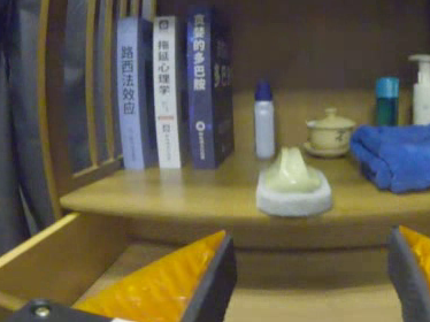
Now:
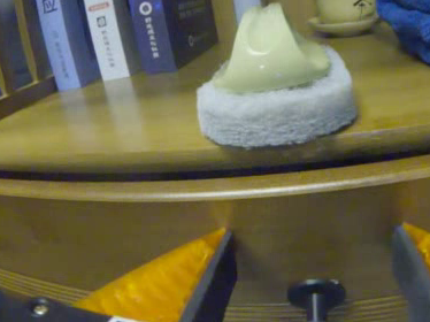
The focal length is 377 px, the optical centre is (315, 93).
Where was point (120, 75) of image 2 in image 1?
[173, 166]
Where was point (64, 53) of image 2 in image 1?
[135, 144]
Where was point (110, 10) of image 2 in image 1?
[174, 122]
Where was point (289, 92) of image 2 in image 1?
[303, 194]
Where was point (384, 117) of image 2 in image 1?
[346, 208]
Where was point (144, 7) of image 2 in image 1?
[199, 125]
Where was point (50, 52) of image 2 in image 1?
[123, 141]
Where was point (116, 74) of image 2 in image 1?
[171, 165]
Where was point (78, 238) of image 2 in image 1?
hidden
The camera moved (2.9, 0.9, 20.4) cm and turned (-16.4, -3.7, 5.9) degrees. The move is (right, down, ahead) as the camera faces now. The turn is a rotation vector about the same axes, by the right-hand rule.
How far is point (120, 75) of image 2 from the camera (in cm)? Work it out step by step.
Same point in image 1: (173, 166)
Lens distortion: too large to triangulate
Estimated depth ≈ 34.5 cm
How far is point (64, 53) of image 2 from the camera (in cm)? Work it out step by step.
Same point in image 1: (135, 144)
Lens distortion: too large to triangulate
Estimated depth ≈ 32.0 cm
